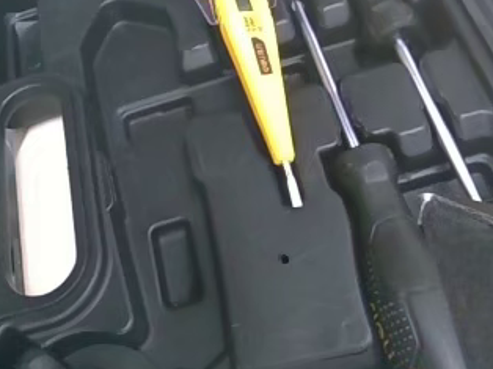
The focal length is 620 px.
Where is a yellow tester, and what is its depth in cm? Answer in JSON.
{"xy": [245, 16], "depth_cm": 21.7}
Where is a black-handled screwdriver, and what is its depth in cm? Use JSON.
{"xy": [409, 303], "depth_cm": 17.1}
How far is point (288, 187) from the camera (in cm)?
20.0
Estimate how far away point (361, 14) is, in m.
0.224
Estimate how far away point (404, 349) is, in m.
0.169
